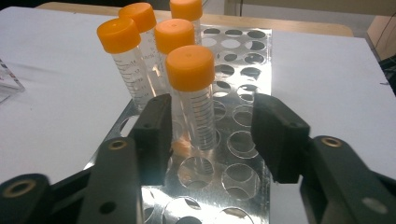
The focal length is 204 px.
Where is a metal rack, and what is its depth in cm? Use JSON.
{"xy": [242, 140], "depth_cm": 12.1}
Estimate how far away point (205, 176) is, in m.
0.106
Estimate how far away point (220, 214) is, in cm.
9.3
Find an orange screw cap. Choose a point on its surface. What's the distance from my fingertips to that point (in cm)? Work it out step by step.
Where the fingertips would meet: at (213, 123), depth ≈ 11.2 cm
Orange screw cap: at (192, 70), depth ≈ 8.3 cm
Ahead = object depth − fingertip depth = 8.3 − 11.2 = -2.9 cm
Right of the fingertips ≈ -1.1 cm
Down from the fingertips ≈ -2.3 cm
Total distance = √(ahead² + right² + down²) = √((-2.9)² + (-1.1)² + (-2.3)²) = 3.9 cm
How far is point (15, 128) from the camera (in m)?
0.234
